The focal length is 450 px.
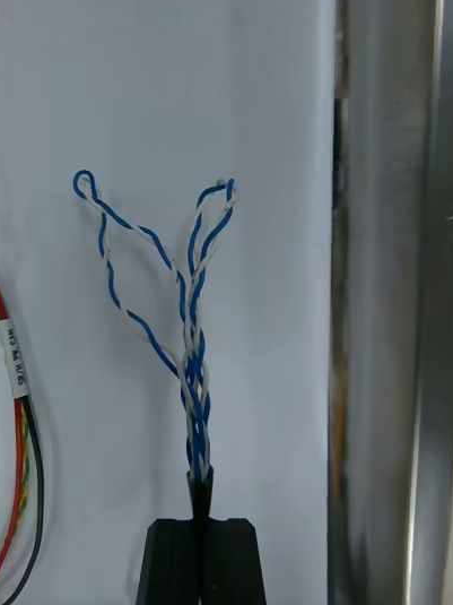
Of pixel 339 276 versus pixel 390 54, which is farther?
pixel 339 276

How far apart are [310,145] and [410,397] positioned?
0.228 feet

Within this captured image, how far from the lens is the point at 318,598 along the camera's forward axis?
160mm

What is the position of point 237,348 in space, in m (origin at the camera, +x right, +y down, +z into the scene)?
(0.003, 0.014, 0.133)

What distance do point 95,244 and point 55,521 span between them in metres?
0.095

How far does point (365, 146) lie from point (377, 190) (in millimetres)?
12

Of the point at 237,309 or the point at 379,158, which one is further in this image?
the point at 237,309

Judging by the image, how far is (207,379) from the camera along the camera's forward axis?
132mm

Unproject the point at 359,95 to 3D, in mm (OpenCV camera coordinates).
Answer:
(33, -51, 113)

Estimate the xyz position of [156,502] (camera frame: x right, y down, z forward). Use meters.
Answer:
(-0.023, 0.067, 0.145)

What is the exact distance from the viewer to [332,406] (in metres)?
0.140

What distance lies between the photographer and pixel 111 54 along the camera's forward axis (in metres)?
0.110

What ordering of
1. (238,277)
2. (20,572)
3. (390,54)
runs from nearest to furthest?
1. (390,54)
2. (238,277)
3. (20,572)

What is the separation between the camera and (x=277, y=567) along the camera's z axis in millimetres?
156

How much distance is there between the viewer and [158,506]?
146 mm

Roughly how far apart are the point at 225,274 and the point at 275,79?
0.052m

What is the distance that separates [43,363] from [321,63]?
0.112 metres

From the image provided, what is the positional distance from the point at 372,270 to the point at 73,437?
10.1 centimetres

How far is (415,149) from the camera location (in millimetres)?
98

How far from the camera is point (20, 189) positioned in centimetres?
11.6

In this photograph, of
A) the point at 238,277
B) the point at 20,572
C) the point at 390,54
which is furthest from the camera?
the point at 20,572

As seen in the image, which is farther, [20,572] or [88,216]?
[20,572]

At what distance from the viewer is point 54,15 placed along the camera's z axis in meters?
0.106
